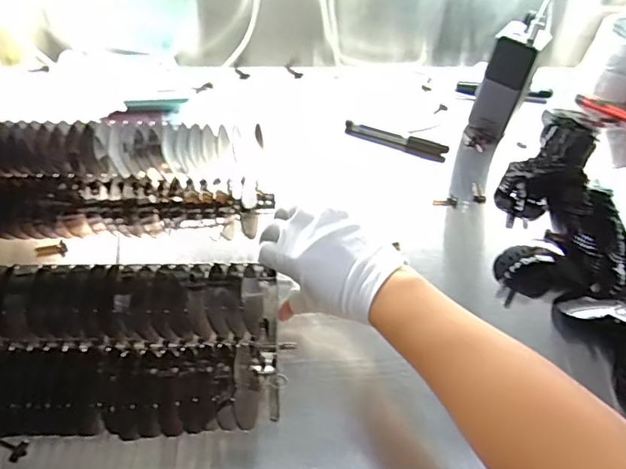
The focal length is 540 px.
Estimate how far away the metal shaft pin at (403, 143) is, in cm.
69.2
